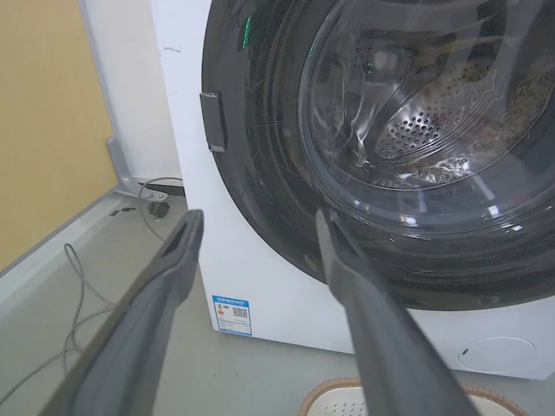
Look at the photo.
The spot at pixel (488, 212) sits 34 cm from the camera.
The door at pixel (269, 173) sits 32 cm from the camera.
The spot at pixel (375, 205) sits 38 cm from the camera.
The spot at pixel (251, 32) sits 25 cm from the camera.
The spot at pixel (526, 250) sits 32 cm from the camera.
